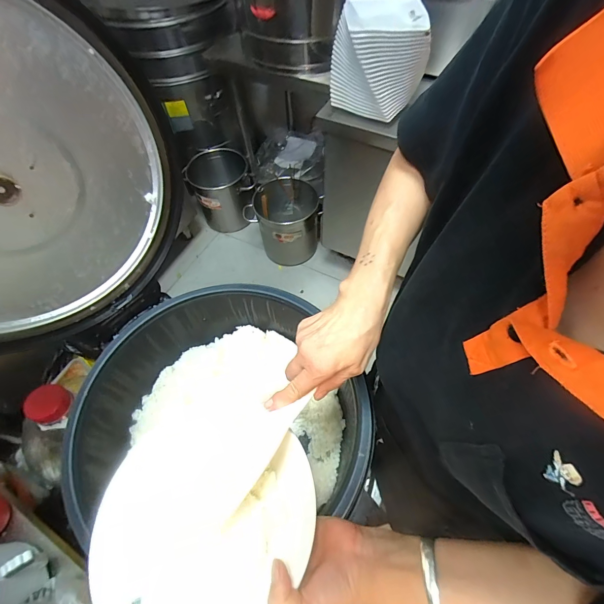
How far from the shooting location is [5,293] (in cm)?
44.1

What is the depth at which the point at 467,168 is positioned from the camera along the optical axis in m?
0.247

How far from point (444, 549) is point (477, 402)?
16.2 centimetres

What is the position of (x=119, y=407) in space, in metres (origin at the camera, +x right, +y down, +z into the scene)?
(-0.314, 0.181, 0.561)

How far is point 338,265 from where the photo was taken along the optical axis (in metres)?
1.679

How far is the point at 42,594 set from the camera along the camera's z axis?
581 mm

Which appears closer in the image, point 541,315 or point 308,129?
point 541,315

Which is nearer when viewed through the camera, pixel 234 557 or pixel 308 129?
pixel 234 557

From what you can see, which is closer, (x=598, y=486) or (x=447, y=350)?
(x=598, y=486)

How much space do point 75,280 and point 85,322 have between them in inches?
2.85

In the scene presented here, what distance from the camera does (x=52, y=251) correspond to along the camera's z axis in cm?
45.7

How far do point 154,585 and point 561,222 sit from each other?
46.4 cm

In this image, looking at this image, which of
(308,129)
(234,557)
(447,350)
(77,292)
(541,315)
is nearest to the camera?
(541,315)

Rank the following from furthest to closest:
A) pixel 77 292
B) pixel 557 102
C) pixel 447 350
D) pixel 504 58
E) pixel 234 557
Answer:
pixel 77 292, pixel 234 557, pixel 447 350, pixel 504 58, pixel 557 102

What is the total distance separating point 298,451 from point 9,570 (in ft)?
1.948

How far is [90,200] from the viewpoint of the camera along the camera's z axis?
0.466 m

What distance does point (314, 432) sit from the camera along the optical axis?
2.000 feet

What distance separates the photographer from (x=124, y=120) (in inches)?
17.65

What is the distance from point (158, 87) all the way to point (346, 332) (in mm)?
1627

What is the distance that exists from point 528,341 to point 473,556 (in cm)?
22.6

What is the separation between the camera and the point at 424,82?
0.991 m

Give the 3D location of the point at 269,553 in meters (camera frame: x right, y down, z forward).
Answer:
(-0.032, 0.251, 0.325)

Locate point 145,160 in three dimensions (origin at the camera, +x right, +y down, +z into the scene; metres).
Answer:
(-0.237, -0.214, 0.493)
